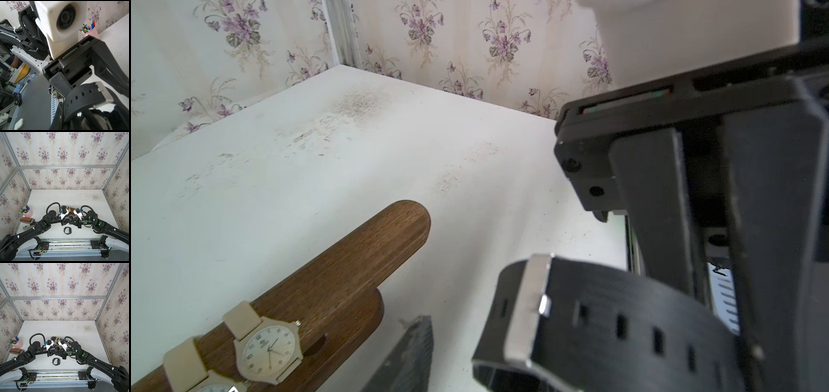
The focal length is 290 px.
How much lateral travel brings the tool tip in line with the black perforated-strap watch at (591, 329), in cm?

1.7cm right

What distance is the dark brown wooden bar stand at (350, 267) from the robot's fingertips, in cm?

20.3cm

